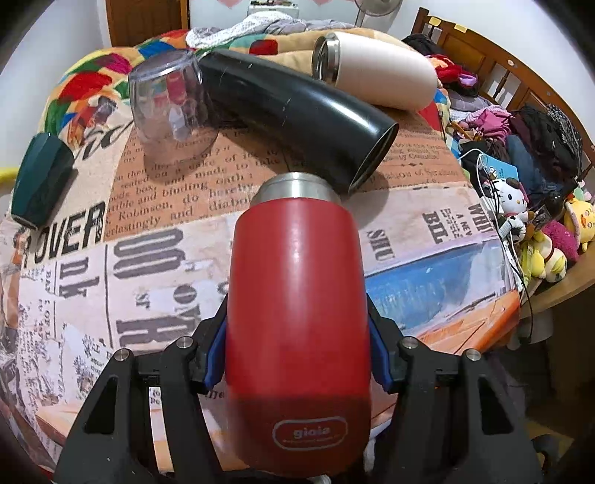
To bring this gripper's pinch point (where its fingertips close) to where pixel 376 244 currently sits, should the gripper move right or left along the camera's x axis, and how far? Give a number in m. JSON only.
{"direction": "right", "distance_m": 0.054}

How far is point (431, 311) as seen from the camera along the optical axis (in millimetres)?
133

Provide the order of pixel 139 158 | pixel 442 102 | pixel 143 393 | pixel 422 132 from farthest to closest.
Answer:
pixel 442 102 > pixel 422 132 > pixel 139 158 > pixel 143 393

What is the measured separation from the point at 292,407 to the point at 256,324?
0.030m

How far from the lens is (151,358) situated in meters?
0.063

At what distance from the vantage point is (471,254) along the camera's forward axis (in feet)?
0.519

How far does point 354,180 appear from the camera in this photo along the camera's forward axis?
14.6cm

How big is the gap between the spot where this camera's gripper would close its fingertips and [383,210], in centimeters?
9.2

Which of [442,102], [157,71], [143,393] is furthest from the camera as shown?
[442,102]

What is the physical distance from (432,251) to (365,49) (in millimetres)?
198

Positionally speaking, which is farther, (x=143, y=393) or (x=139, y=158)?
(x=139, y=158)

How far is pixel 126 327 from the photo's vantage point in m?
0.107

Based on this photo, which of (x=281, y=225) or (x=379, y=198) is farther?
(x=379, y=198)

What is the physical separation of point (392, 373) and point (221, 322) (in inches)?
2.74

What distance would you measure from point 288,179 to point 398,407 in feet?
0.320

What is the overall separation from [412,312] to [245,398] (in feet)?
0.386

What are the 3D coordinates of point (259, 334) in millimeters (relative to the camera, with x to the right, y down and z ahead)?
(-13, 31, 70)

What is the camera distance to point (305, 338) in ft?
0.221

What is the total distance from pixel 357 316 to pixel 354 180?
0.097 m

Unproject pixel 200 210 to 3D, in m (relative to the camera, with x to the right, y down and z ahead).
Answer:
(-0.068, -0.021, 0.148)

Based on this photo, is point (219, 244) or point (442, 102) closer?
point (219, 244)

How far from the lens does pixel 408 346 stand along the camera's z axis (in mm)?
70

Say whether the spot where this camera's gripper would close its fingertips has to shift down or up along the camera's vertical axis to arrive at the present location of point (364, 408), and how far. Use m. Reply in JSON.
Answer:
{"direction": "down", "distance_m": 0.026}

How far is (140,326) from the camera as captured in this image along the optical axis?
0.109 meters

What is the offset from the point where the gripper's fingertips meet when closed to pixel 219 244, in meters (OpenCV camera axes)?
(-0.049, -0.032, 0.009)

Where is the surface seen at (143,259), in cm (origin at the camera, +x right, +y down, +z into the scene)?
(-10.3, 1.3, 12.8)

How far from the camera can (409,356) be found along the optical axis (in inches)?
2.57
